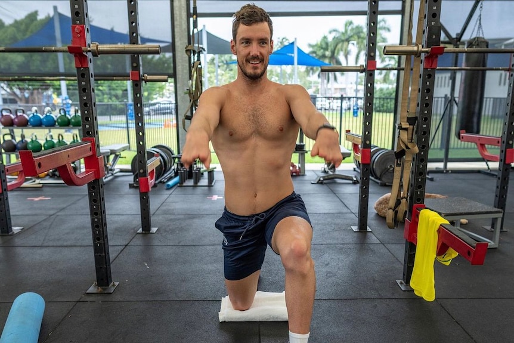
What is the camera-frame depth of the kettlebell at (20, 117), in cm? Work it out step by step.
Opposite edges: (21, 108), (21, 126)
Physical size across the view ≈ 27.4 cm
Apparent size = 126 - 108 = 18 px
Focal length ≈ 360 px
Depth = focal length * physical size / apparent size = 360 * 27.4 / 18 = 548.0 cm
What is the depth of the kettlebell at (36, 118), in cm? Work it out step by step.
Opposite edges: (35, 107), (35, 126)
Physical size across the view ≈ 29.3 cm
Apparent size = 126 - 107 = 19 px
Depth = focal length * physical size / apparent size = 360 * 29.3 / 19 = 555.2 cm
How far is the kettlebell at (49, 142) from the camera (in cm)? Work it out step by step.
Opposite edges: (49, 133), (49, 149)
Physical size across the view ≈ 23.9 cm
Apparent size = 149 - 133 = 16 px
Depth = focal length * physical size / apparent size = 360 * 23.9 / 16 = 537.8 cm
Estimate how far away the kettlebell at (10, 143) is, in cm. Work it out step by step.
Opposite edges: (9, 133), (9, 152)
Physical size across the view ≈ 27.4 cm
Apparent size = 152 - 133 = 19 px
Depth = focal length * physical size / apparent size = 360 * 27.4 / 19 = 519.2 cm
